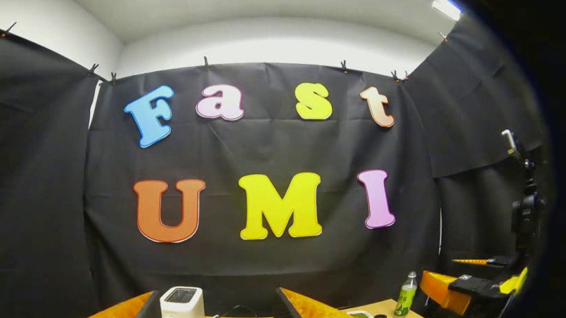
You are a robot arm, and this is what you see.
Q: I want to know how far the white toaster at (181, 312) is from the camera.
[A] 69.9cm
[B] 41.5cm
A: [B]
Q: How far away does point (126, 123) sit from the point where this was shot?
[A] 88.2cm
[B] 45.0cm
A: [A]
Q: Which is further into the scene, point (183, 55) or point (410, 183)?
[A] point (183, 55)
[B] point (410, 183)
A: [A]
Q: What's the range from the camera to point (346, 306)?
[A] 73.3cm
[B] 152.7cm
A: [A]
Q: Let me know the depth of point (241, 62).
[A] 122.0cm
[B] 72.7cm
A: [A]
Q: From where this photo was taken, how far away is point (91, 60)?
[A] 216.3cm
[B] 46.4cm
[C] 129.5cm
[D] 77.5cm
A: [C]
